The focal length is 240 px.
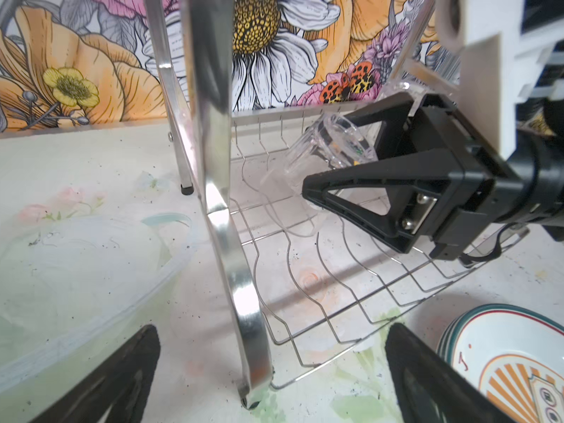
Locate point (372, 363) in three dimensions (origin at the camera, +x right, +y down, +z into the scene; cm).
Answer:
(8.5, 13.4, 23.3)

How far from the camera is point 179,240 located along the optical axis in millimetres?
270

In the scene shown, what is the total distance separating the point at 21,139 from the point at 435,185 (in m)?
0.488

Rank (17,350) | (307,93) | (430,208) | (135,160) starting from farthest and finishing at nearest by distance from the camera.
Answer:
1. (307,93)
2. (135,160)
3. (17,350)
4. (430,208)

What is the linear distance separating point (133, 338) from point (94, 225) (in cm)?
24.1

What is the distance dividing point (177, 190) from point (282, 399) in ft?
0.812

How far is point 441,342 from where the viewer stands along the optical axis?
0.752 ft

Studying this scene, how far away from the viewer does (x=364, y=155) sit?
162 mm

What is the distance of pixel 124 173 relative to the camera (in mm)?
313

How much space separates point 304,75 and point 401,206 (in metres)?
0.432

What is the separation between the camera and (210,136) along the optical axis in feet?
0.285

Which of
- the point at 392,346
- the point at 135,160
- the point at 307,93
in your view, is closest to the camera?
the point at 392,346

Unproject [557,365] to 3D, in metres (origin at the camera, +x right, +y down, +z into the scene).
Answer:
(0.263, 0.137, 0.242)

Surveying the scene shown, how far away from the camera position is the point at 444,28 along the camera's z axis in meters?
0.115

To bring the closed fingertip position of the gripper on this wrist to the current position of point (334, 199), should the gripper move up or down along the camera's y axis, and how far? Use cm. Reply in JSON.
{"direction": "up", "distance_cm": 5.6}

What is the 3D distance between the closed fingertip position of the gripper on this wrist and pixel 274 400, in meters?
0.144

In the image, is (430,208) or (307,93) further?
(307,93)

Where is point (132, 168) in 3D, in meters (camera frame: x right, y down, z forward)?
(-0.209, -0.057, 0.321)

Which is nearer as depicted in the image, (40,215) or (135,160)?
(40,215)

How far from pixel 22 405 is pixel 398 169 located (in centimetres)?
29.8

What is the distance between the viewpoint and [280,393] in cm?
20.5

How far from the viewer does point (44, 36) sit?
11.37 inches

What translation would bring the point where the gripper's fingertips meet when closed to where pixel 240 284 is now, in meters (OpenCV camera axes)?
(-0.014, -0.018, 0.007)

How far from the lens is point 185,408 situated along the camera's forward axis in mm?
188

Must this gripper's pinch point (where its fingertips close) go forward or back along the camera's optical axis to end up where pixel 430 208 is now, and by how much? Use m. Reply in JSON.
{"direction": "forward", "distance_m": 0.037}

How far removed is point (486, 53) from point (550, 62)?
0.122 feet

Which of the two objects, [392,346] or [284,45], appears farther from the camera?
[284,45]
